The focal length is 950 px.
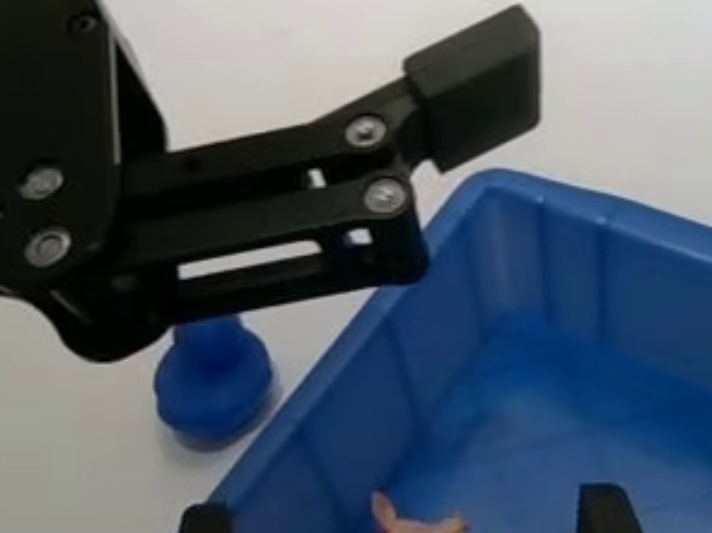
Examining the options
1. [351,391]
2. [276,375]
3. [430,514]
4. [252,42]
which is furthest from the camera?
[252,42]

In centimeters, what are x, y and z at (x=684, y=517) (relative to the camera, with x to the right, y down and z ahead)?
(10.9, 8.4, 31.1)

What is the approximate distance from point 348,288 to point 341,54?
0.41m

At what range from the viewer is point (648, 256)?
309 millimetres

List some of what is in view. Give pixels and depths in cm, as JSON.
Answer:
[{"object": "blue doll", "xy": [216, 382], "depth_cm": 36.3}]

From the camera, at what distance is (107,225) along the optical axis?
4.66 inches

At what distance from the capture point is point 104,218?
11.9cm

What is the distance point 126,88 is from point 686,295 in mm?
227

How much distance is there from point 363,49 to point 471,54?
0.40 meters

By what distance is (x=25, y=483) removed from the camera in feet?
1.25

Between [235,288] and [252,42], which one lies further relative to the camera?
[252,42]

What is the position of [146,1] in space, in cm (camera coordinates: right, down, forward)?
(-12.8, -16.3, 58.8)

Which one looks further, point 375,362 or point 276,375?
point 276,375

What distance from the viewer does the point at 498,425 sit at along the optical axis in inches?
13.61

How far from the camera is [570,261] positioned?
33.4 cm

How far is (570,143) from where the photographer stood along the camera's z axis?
0.44 meters

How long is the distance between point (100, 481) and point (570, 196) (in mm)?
211

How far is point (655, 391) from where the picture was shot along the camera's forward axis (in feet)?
1.12
